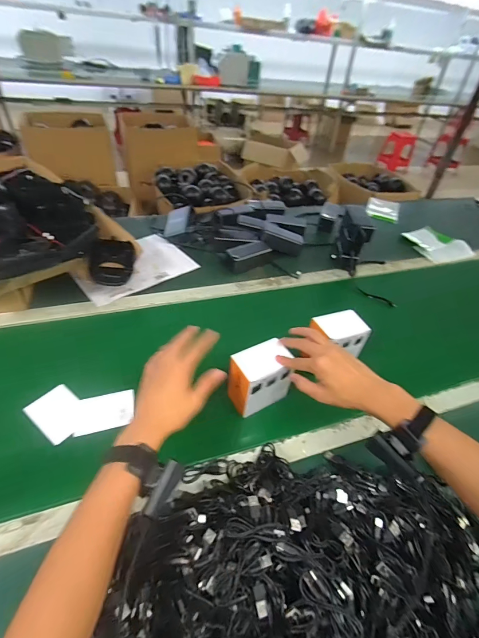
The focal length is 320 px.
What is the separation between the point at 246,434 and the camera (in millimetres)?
668

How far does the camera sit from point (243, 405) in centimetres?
56.7

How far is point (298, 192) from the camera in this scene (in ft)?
6.757

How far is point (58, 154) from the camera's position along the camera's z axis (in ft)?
6.720

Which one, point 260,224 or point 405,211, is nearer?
point 260,224

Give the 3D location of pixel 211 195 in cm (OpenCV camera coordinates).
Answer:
(-15.4, -67.2, 175.3)

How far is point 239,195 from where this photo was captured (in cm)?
199.8

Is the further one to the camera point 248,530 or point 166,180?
point 166,180

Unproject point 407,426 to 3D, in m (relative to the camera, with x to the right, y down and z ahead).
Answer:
(0.218, 0.140, 0.419)

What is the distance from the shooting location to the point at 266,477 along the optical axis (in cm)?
47.3

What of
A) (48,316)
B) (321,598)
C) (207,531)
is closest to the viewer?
(321,598)

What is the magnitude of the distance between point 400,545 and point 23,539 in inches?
19.15

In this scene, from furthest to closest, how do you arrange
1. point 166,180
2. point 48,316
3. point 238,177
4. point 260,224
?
point 238,177 > point 166,180 > point 260,224 > point 48,316

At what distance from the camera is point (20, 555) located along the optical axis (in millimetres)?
407

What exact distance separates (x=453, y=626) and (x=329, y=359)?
334 millimetres

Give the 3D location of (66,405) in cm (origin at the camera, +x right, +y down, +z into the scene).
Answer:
(-30.4, 15.1, 56.5)

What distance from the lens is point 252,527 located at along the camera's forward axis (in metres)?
0.389

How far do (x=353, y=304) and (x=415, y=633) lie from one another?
724 millimetres

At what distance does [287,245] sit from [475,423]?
0.638 metres

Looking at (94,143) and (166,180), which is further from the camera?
(94,143)

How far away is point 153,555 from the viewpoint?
39.9 centimetres

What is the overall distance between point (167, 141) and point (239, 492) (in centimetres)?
238.0

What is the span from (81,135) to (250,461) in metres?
2.404
